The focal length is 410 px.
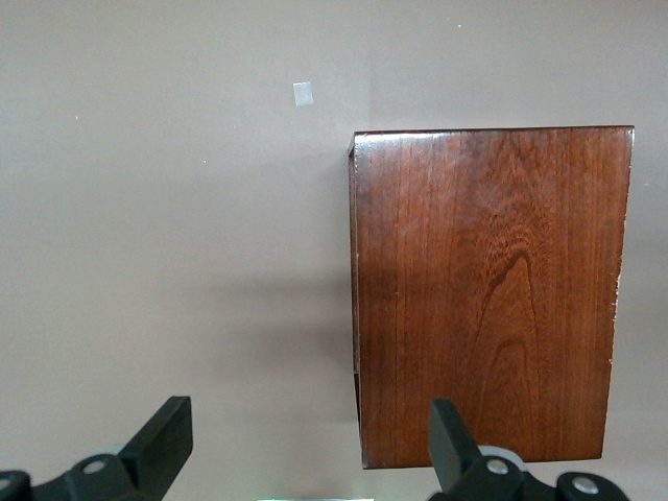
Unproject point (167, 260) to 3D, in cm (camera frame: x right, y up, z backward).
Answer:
(-24.8, -0.8, -59.0)

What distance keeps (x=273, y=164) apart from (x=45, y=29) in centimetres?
34.6

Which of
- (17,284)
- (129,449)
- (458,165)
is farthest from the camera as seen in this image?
(17,284)

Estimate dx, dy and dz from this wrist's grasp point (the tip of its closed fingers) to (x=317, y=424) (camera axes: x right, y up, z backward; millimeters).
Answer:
(-21, -206, -475)

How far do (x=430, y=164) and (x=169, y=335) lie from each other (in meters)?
0.464

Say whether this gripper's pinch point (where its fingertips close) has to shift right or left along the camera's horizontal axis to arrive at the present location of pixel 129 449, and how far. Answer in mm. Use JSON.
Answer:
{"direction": "left", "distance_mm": 50}

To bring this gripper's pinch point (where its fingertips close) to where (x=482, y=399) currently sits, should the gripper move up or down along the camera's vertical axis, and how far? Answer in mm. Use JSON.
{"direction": "down", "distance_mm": 85}

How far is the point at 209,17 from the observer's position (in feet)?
1.750

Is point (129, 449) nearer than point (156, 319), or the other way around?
point (129, 449)

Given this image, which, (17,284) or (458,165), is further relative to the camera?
(17,284)

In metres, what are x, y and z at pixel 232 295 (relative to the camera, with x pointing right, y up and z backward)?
(-0.156, -0.061, -0.601)

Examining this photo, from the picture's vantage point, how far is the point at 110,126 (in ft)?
1.824

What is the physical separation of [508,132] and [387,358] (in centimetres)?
24.2

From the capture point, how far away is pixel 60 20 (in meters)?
0.531

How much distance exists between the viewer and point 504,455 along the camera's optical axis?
138 mm

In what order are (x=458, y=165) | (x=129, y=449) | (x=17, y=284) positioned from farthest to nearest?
1. (x=17, y=284)
2. (x=458, y=165)
3. (x=129, y=449)

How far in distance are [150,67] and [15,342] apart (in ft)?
1.507

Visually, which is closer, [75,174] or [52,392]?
[75,174]

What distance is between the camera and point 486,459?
10.7 centimetres

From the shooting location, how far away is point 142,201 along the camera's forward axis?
575 mm

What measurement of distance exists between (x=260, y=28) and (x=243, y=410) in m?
0.558

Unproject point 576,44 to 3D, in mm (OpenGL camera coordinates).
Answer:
(326, 287, -546)

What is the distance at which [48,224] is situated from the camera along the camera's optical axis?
0.578 meters

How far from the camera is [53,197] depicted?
57.2 cm

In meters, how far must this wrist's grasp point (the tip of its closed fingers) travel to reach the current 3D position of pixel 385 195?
0.246

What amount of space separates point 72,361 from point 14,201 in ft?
0.819

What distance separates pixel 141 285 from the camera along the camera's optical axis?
59.6cm
